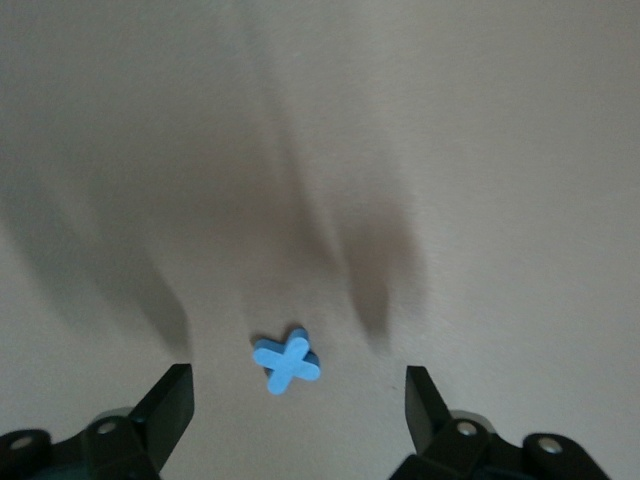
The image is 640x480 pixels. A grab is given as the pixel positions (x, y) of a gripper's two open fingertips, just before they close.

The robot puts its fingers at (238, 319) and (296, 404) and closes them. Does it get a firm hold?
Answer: Yes

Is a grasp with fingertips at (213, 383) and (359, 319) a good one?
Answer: Yes

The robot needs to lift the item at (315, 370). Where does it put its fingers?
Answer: [[239, 374], [337, 338]]

